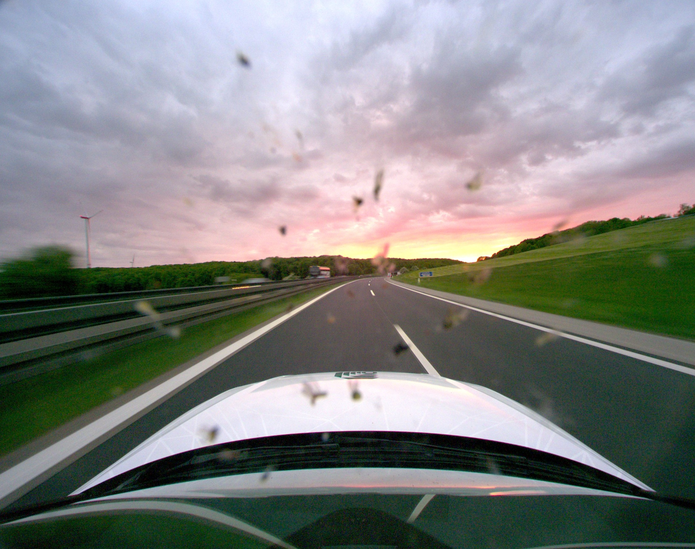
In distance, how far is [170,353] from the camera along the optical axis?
4765 millimetres

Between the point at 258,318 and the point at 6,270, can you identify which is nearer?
the point at 258,318

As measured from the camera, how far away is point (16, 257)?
1704 cm

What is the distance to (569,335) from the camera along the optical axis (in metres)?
6.24

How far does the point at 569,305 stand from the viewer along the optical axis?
10.0 metres

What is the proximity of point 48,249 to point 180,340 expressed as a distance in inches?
905

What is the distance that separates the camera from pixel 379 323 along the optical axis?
26.1 ft

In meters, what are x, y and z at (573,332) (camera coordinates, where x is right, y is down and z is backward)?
(5.39, 1.44, -6.34)

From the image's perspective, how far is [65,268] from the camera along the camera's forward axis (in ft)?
60.5

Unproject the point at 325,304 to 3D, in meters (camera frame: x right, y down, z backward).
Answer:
(-1.42, 1.61, -13.60)

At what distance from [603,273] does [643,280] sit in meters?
6.43

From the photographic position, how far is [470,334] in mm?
6366

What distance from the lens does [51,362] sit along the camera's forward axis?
311 centimetres

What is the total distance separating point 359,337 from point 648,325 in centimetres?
754

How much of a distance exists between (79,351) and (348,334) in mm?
4756

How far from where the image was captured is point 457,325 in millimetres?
7552

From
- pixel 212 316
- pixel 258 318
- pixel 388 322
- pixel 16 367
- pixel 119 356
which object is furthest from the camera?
pixel 258 318

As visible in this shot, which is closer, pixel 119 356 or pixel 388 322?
pixel 119 356

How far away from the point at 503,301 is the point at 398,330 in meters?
8.83

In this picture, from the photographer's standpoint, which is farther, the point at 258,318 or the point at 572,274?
the point at 572,274

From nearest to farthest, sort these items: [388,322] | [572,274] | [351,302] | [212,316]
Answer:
[212,316] < [388,322] < [351,302] < [572,274]

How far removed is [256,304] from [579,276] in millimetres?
31811

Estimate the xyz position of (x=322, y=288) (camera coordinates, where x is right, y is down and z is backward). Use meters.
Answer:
(-2.95, 1.53, -25.63)
